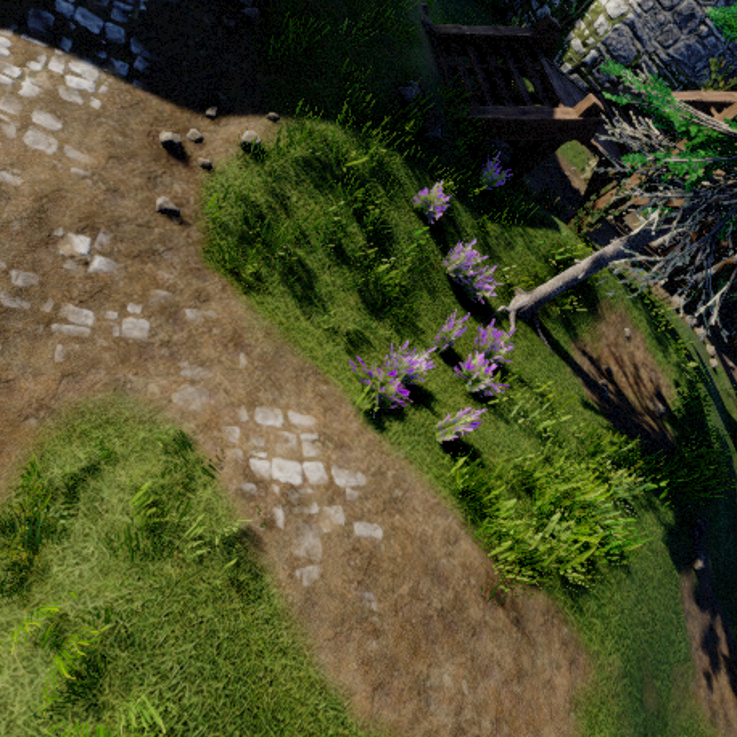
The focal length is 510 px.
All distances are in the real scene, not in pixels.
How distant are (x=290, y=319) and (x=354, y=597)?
3.44 m

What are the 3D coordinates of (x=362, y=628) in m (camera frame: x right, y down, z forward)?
(-0.07, 2.36, 4.75)

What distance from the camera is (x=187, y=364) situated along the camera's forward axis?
545cm

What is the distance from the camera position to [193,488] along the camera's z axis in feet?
15.5

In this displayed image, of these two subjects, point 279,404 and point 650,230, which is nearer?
point 279,404

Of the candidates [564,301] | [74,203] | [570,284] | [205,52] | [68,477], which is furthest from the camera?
[564,301]

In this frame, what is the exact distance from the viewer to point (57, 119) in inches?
217

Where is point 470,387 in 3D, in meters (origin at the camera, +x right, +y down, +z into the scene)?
(1.46, 0.27, 7.73)

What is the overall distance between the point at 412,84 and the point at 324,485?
7.29m

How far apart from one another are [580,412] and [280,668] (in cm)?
716

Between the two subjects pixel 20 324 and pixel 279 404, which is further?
pixel 279 404

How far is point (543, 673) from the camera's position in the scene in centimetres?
580

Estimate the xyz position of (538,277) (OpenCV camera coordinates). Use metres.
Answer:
(3.26, -1.78, 10.38)

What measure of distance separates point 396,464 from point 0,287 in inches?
177

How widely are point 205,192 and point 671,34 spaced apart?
65.8 ft

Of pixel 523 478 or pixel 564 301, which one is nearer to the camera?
pixel 523 478

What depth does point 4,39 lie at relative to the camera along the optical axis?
5.48 metres

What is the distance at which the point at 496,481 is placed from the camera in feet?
22.6

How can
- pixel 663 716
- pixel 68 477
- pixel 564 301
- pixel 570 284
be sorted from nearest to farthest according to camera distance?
pixel 68 477 < pixel 663 716 < pixel 570 284 < pixel 564 301

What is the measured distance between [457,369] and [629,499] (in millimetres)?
3705

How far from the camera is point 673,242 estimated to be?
19.8 meters

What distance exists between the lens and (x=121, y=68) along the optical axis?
20.8ft

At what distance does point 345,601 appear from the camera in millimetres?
4811
